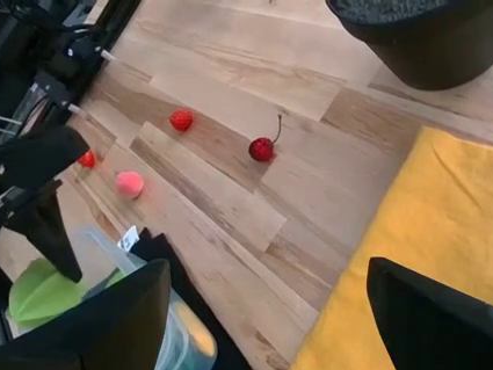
Do you know how far the fingertips are from the cloth at pixel (487, 222)? Roughly is fine. Reply in plain English.
The cloth at pixel (487, 222) sits 19 cm from the gripper's fingertips.
